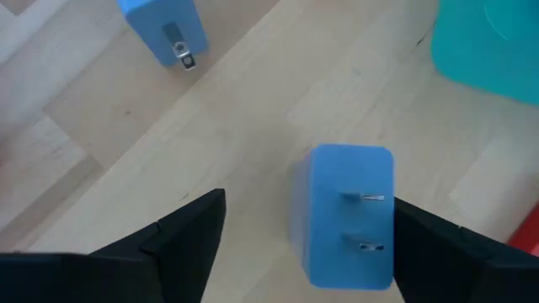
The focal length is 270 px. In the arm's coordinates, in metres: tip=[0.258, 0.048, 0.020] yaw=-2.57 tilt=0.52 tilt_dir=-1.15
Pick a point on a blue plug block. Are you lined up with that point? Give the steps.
Blue plug block: at (347, 216)
Spot straight below the gripper: (297, 201)
Offset right in the image ≈ 0.013 m
Offset up in the image ≈ -0.005 m
Image right, in the arm's axes = (cos(yaw), sin(yaw)) = (cos(-2.57), sin(-2.57)) = (-0.841, -0.541)
Image up, in the arm's axes = (-sin(yaw), cos(yaw)) = (0.541, -0.841)
Move = offset right × image right + offset up × image up = 0.013 × (-0.841, -0.541) + (-0.005) × (0.541, -0.841) = (-0.014, -0.003) m
New position = tip + move = (0.258, 0.048) + (-0.014, -0.003) = (0.244, 0.045) m
Distance to move = √((-0.014)² + (-0.003)²) = 0.014 m
Lined up (within 0.02 m)? 0.014 < 0.02, so yes
